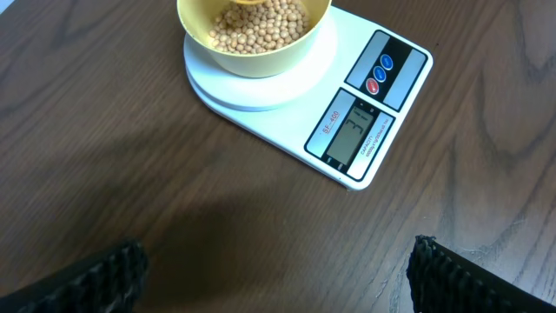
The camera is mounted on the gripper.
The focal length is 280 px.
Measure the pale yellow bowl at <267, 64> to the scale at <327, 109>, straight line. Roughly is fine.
Approximately 7 cm.
